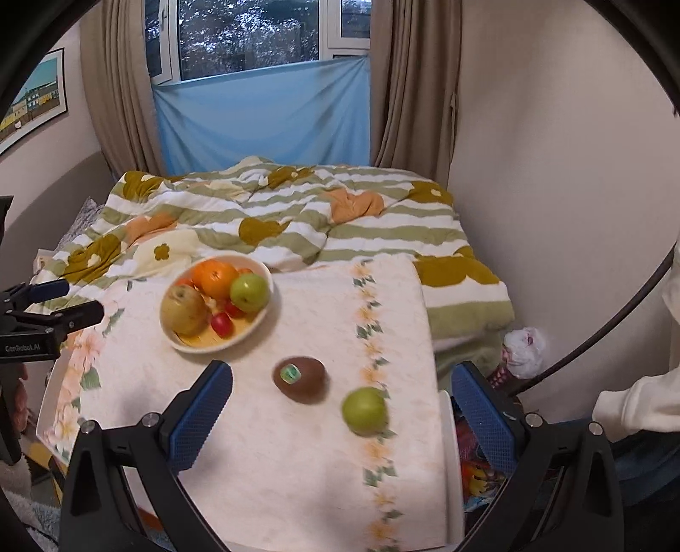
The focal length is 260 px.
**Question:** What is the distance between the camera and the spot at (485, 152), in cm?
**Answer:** The spot at (485, 152) sits 83.8 cm from the camera.

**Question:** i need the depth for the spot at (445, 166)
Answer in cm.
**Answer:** The spot at (445, 166) appears at a camera distance of 121.6 cm.

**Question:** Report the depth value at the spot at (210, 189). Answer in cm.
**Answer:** Measured from the camera, the spot at (210, 189) is 92.8 cm away.

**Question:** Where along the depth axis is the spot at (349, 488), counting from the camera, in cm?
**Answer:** Seen from the camera, the spot at (349, 488) lies at a depth of 22.3 cm.

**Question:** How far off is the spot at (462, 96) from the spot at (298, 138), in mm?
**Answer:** From the spot at (298, 138) to the spot at (462, 96) it is 946 mm.

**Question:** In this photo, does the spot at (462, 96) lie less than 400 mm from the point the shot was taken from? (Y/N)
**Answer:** N

